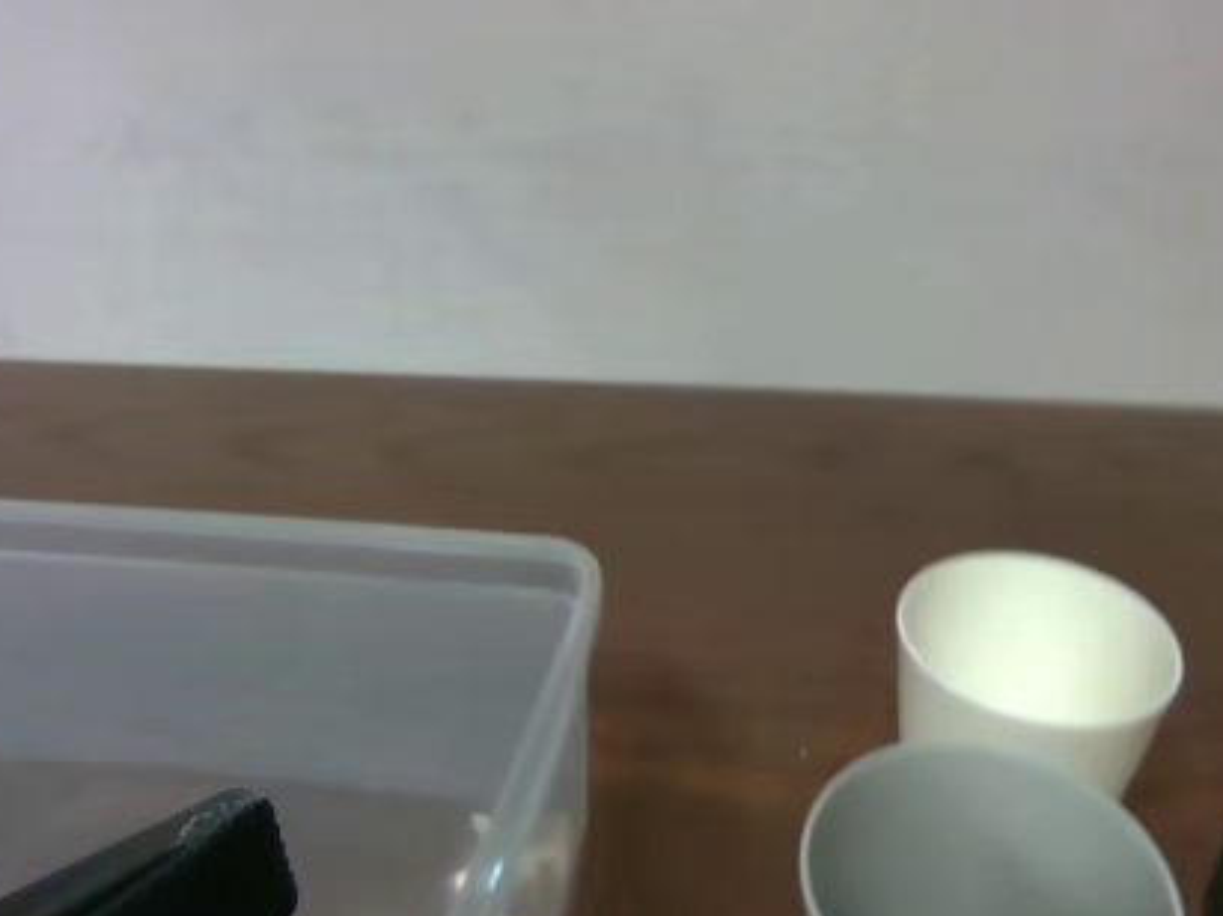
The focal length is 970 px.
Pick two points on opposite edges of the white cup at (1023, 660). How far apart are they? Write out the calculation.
Actual span ~ 7.6 cm
Opposite edges: (898, 628), (1172, 699)
Span in the image = sqrt((1172 - 898)**2 + (699 - 628)**2) = 283 px
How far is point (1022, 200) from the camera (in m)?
0.537
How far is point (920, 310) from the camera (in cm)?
57.5
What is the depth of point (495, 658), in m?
0.288
